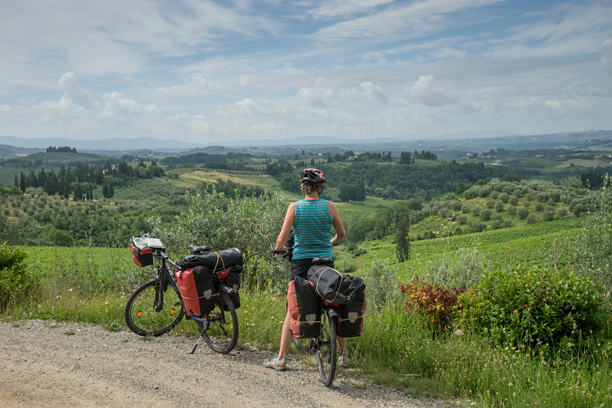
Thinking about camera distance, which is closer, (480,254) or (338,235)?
(338,235)

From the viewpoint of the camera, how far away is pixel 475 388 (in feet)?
11.4

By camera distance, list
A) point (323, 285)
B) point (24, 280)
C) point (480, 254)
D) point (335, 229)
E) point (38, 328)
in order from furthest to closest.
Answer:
point (480, 254) → point (24, 280) → point (38, 328) → point (335, 229) → point (323, 285)

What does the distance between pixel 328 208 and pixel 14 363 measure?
3.90 m

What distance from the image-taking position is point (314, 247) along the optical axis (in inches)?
161

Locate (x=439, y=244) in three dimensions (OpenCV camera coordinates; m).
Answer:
(24.56, 7.53, 69.88)

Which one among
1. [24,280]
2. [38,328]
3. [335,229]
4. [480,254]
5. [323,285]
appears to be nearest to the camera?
[323,285]

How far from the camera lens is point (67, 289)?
7.25 m

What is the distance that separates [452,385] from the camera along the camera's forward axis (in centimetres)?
353

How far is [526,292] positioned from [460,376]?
4.00 feet

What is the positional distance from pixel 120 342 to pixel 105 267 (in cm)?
621

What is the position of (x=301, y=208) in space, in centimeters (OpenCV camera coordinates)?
(-5, 5, 403)

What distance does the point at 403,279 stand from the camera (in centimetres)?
688

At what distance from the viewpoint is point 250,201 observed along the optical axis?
1085cm

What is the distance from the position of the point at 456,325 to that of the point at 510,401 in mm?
1410

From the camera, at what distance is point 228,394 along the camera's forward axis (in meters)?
3.56

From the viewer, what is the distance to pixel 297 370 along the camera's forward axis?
4086 mm

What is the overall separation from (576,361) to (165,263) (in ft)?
16.2

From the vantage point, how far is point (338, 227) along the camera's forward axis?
4.26 metres

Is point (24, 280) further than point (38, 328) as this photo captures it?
Yes

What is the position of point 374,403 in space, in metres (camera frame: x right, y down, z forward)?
(0.62, 1.80, 3.43)

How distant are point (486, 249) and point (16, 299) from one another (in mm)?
59747

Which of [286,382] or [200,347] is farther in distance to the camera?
[200,347]
